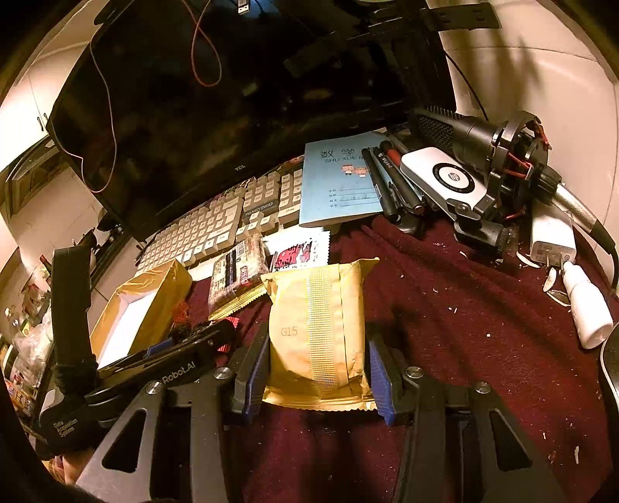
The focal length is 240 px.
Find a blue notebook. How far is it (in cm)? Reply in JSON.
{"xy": [338, 191], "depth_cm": 24.4}
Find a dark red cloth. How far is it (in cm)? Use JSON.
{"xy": [508, 336], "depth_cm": 10.3}
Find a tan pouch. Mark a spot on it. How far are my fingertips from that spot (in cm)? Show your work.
Where the fingertips would meet: pixel (317, 332), depth ≈ 12.9 cm
Tan pouch: pixel (317, 324), depth ≈ 10.3 cm
Forward = object depth − fingertip depth = 10.3 − 12.9 = -2.6 cm
Right of the fingertips ≈ 0.0 cm
Down from the fingertips ≈ -1.2 cm
Straight-line distance = √(forward² + right² + down²) = √((-2.6)² + 0.0² + (-1.2)²) = 2.9 cm
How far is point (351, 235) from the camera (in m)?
0.226
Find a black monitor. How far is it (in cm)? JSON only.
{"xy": [190, 140], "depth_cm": 31.0}
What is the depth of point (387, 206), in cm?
19.9
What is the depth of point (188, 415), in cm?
6.1
